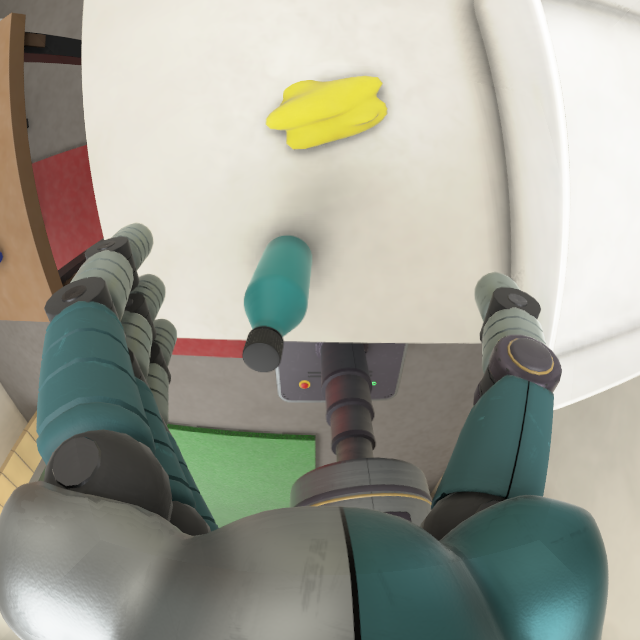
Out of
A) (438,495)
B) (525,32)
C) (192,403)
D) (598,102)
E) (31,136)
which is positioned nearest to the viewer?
(438,495)

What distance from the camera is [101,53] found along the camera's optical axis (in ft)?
0.848

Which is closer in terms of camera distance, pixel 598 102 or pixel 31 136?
pixel 598 102

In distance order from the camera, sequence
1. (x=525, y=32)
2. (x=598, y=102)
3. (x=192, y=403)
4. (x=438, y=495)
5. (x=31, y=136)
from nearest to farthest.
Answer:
(x=438, y=495), (x=525, y=32), (x=598, y=102), (x=31, y=136), (x=192, y=403)

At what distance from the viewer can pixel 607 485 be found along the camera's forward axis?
855mm

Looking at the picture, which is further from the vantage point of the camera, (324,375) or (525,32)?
(324,375)

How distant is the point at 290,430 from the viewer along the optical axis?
2.008m

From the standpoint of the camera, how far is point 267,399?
184.7cm

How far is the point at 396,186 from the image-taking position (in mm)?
375

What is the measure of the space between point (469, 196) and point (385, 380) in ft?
3.527

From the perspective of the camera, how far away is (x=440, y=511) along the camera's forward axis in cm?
7.9

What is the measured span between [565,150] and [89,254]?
38.4 cm

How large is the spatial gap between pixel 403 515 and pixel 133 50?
0.872 metres

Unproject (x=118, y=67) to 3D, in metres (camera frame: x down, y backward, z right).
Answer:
(-0.330, -0.275, -0.264)

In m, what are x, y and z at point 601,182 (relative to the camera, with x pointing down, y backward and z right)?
(-0.203, -0.321, 0.415)

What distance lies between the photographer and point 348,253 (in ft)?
1.403

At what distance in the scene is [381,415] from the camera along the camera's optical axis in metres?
1.910

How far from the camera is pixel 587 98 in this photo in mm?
258

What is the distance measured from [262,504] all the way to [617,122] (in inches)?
125.05

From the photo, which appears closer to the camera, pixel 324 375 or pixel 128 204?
pixel 128 204

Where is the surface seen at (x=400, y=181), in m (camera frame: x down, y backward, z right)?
(-0.172, -0.371, 0.100)

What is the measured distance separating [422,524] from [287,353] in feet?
3.912

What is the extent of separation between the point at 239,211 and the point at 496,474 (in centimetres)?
40.1
